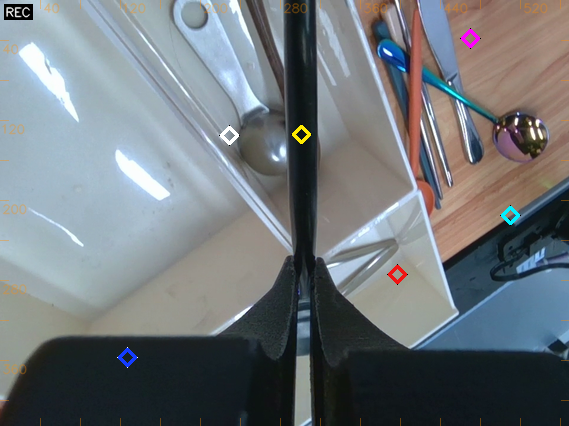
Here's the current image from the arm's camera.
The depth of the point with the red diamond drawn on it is 354 millimetres.
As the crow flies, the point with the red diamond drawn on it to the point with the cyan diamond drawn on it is 171 millimetres.
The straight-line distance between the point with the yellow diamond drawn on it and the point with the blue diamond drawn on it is 80 millimetres.
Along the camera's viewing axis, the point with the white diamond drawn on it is 225 millimetres out.
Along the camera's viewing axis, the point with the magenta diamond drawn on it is 255 millimetres out.
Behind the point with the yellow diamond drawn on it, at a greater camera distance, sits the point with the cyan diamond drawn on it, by 314 millimetres.
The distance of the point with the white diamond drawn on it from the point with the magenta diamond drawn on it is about 178 millimetres.
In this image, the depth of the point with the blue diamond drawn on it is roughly 33 millimetres.
